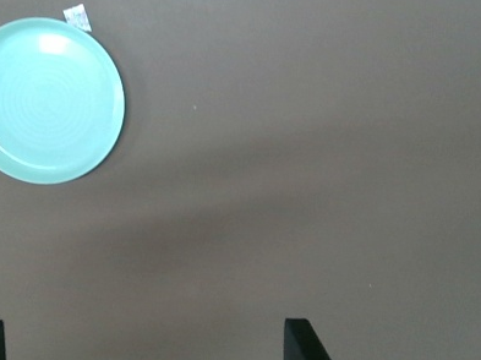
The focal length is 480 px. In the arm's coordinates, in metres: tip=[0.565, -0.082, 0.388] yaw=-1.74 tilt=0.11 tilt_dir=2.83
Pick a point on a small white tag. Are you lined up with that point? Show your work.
Small white tag: pixel (76, 16)
Where the gripper would land: (171, 136)
Gap right in the picture: about -0.103 m
Gap up in the picture: about 0.138 m
Picture right, in the arm's axes = (cos(yaw), sin(yaw)) = (cos(-1.74), sin(-1.74)) = (-0.168, -0.986)
Picture up, in the arm's axes = (-sin(yaw), cos(yaw)) = (0.986, -0.168)
Move = gap right * picture right + gap up * picture up = -0.103 * (-0.168, -0.986) + 0.138 * (0.986, -0.168) = (0.153, 0.078) m
Target = tip + move = (0.565, -0.082) + (0.153, 0.078) = (0.718, -0.004) m
Length of the move = sqrt(0.153^2 + 0.078^2) = 0.172 m
Lined up (within 0.02 m)? 0.172 >= 0.02, so no
